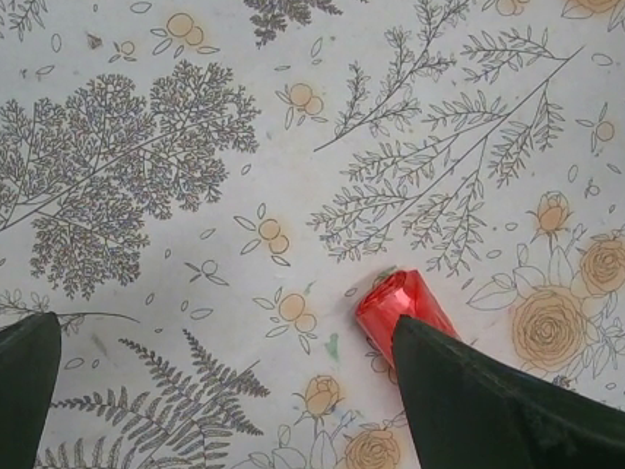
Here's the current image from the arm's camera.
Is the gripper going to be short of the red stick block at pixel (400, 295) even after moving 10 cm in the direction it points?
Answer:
No.
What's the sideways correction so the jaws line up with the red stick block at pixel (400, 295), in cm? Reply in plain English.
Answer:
Looks like 7.3 cm right.
